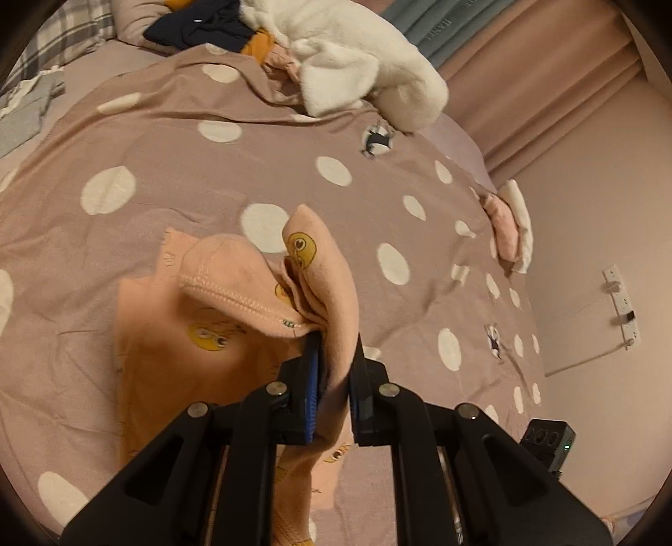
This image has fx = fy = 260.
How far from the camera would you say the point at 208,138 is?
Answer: about 26.9 cm
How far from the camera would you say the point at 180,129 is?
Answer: about 24.7 cm
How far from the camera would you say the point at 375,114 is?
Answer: about 46.2 cm
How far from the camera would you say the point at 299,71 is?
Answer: about 36.3 cm
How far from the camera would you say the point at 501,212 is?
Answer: about 60.0 cm
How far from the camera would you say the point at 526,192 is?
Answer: about 118.6 cm
